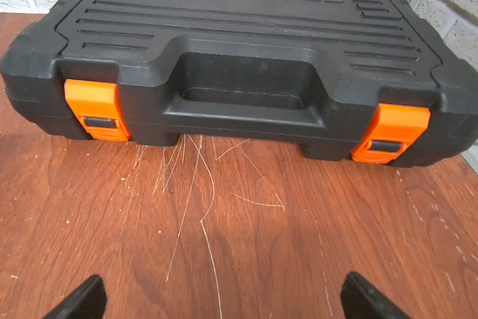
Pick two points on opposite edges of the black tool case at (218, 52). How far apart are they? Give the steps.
Physical size ≈ 33.5 cm
Edge pixels: (18, 36), (477, 74)
Apparent size = √((477 - 18)² + (74 - 36)²) = 461 px
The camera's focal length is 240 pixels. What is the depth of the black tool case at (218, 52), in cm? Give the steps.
Depth = focal length · physical size / apparent size = 240 · 33.5 / 461 = 17.4 cm
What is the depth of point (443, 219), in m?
0.193
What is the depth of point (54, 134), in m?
0.203
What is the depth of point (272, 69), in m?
0.192
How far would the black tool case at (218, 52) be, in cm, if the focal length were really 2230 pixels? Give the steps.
Depth = focal length · physical size / apparent size = 2230 · 33.5 / 461 = 162.0 cm
